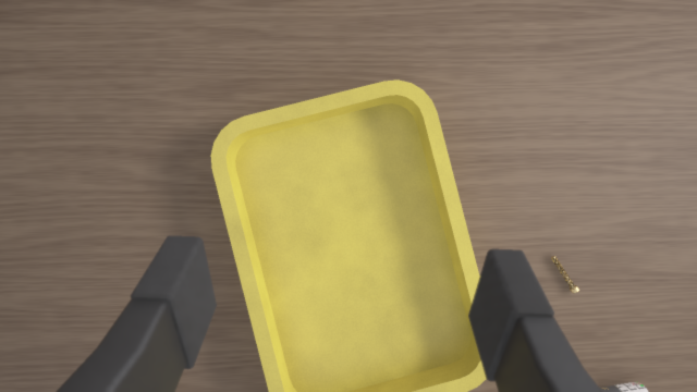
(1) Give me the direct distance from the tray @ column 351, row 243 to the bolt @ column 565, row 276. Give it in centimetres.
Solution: 12.6 cm
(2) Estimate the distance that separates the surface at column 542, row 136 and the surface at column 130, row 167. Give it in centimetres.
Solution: 24.2 cm
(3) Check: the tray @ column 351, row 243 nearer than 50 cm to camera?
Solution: yes
